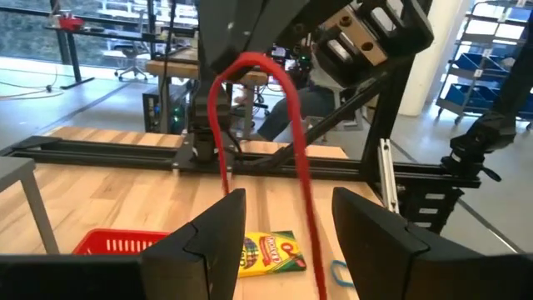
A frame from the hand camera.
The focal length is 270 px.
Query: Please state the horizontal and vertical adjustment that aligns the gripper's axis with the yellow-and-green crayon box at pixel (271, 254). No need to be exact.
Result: Go 1 centimetre to the left and 20 centimetres down.
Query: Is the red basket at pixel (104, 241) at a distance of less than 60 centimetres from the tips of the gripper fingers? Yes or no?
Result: yes
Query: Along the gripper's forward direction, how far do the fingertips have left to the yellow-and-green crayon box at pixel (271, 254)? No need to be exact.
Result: That'd be 20 centimetres.
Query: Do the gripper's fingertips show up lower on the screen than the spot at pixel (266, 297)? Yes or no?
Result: No.
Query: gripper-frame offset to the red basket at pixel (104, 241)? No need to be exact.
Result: Measured from the fingertips in the gripper's frame, the red basket at pixel (104, 241) lies 21 centimetres left, 15 centimetres down and 17 centimetres forward.
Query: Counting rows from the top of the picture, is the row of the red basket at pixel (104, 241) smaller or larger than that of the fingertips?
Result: The row number is larger for the red basket at pixel (104, 241).
